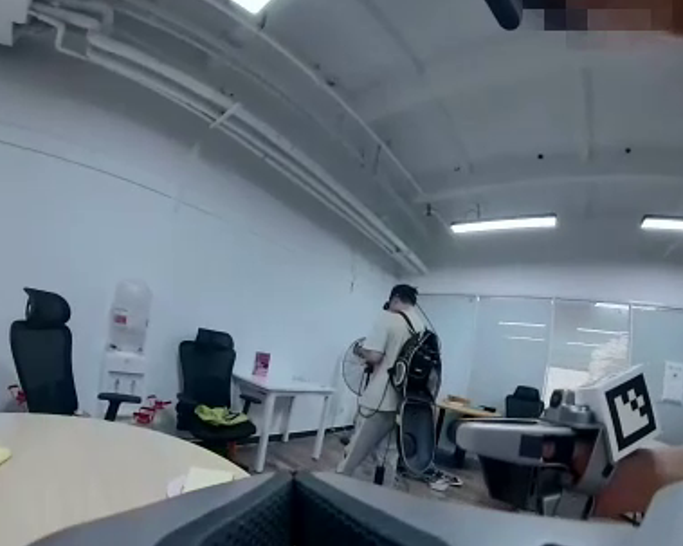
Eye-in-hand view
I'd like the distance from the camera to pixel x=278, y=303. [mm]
The depth is 2719 millimetres.
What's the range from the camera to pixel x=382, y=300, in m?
4.424 metres.
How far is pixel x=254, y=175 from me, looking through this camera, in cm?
267.6 centimetres or so.
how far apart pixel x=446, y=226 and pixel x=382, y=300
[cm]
~148.5 centimetres
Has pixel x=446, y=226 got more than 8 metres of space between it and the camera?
no
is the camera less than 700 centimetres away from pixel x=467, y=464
yes
